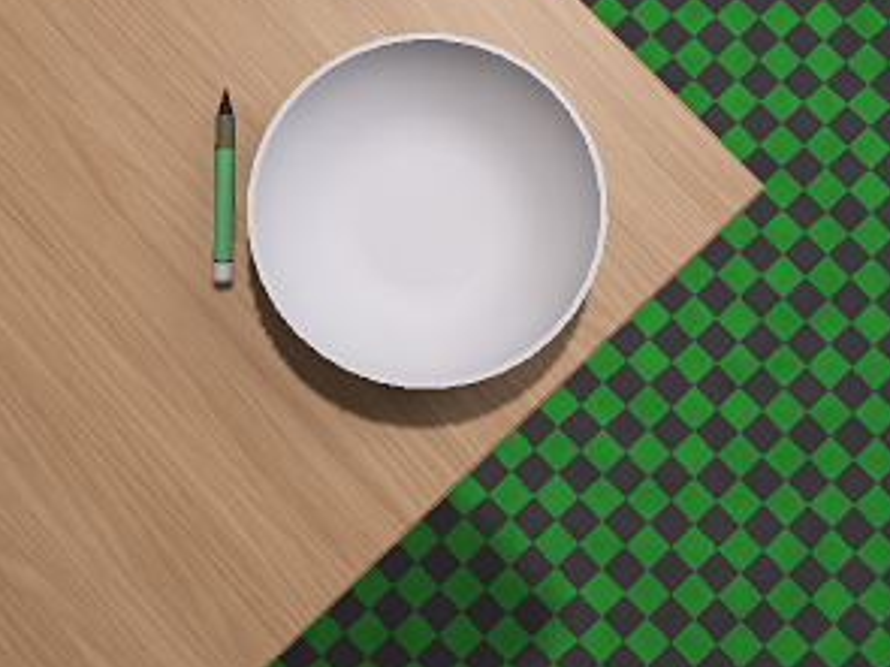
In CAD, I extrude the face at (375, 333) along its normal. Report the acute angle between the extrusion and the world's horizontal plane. 50 deg
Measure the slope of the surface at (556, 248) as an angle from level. 42 deg
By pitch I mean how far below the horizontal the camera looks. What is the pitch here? 86 deg
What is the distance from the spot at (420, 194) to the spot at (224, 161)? 9.5 cm
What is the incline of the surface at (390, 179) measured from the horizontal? 0 deg
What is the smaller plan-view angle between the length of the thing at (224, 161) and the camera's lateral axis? 89 deg
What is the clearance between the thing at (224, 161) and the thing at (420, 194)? 2.6 cm
